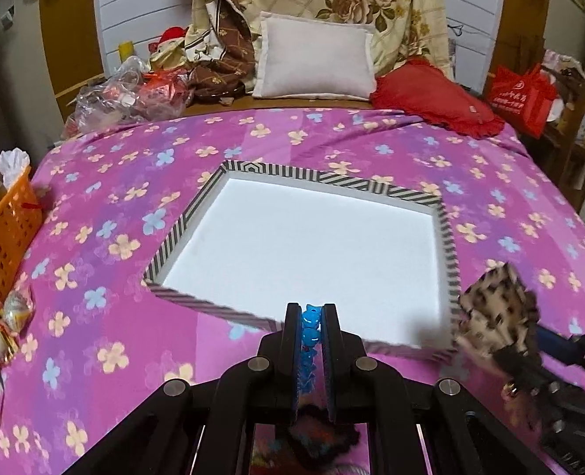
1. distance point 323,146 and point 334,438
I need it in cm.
Roughly 44.4 cm.
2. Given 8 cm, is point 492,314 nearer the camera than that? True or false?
False.
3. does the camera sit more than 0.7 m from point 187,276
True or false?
False.
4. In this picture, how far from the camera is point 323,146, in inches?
Roughly 18.6 in.
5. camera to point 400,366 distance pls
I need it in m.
Roughly 0.226 m.
